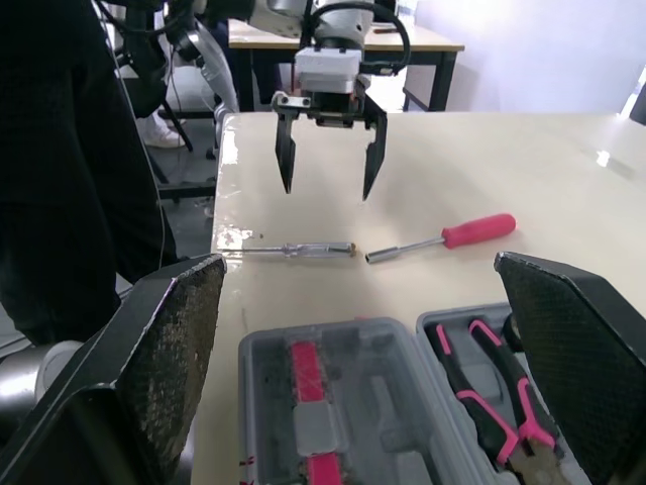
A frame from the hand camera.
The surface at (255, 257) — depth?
Its depth is about 38.0 cm.
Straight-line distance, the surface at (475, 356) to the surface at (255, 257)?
It's about 21.2 cm.
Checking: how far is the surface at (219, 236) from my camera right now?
I'd say 40.7 cm.
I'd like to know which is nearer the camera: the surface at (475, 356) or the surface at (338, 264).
Should be the surface at (475, 356).
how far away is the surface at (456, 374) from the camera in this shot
It's 25.3 cm away.
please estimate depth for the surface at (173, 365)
6.8 cm from the camera.
